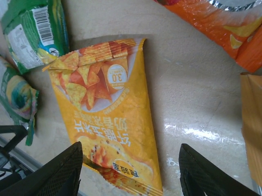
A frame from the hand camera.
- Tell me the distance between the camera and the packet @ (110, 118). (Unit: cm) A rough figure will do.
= 15
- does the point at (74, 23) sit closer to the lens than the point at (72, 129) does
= Yes
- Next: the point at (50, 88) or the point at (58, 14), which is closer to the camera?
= point at (58, 14)
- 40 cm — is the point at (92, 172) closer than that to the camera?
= Yes
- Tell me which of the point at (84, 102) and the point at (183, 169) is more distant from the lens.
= point at (84, 102)
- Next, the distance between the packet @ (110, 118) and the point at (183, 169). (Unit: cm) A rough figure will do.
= 8
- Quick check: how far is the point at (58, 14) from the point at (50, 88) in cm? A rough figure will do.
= 12
